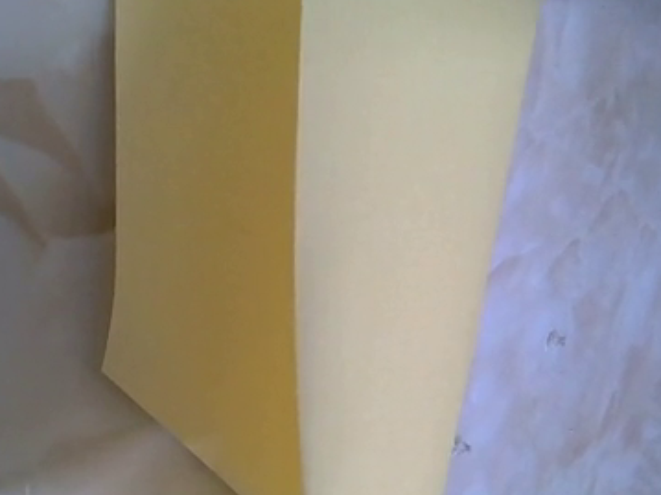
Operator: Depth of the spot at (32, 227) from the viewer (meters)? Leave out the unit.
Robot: 0.089
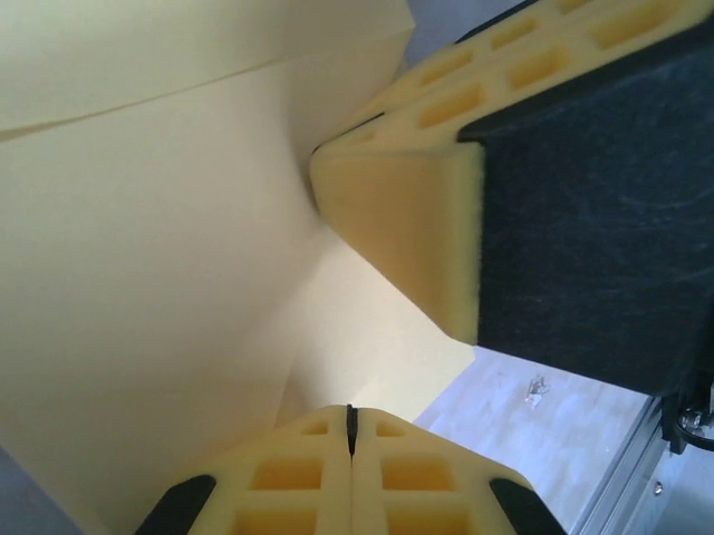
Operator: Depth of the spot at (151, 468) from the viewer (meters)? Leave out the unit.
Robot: 0.077
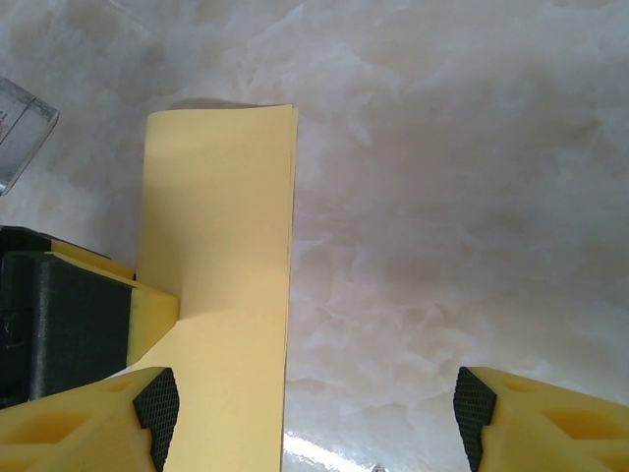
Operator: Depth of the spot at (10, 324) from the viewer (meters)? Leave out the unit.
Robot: 0.144
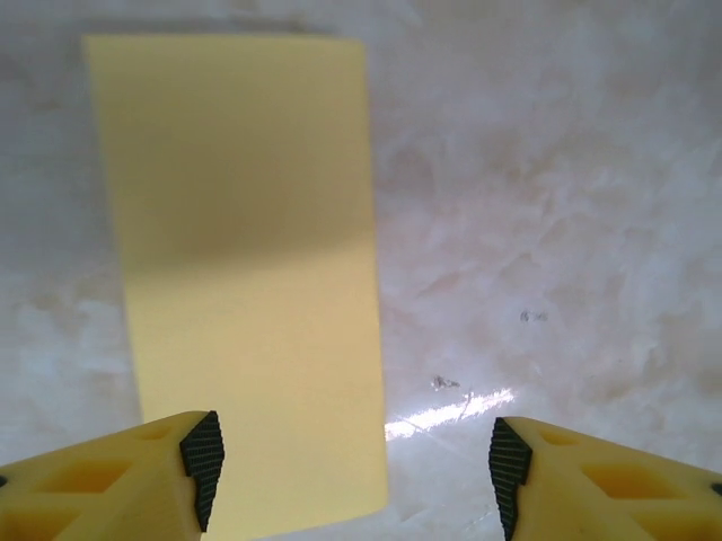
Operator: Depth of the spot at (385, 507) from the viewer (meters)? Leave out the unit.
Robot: 0.207
